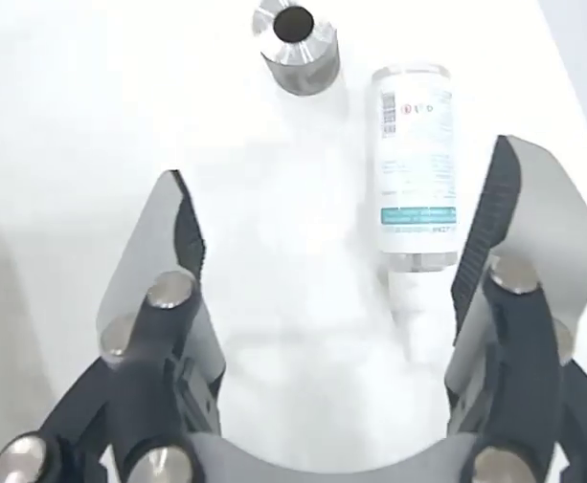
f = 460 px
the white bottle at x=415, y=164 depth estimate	20.0 cm
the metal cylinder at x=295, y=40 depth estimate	19.4 cm
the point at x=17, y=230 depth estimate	27.1 cm
